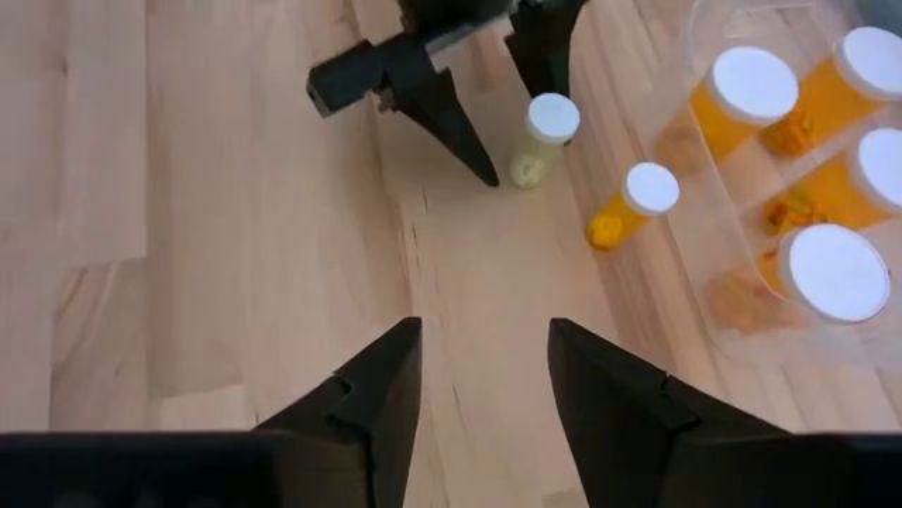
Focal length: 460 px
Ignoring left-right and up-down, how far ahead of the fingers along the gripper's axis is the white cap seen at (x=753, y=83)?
156 millimetres
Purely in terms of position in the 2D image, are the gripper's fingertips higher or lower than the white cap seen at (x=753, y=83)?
lower
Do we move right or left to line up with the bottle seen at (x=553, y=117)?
right
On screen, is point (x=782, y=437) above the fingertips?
no
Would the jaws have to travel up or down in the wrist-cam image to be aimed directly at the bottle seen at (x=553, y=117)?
up
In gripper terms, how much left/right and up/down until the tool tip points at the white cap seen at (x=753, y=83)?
148 millimetres right, then 57 millimetres up
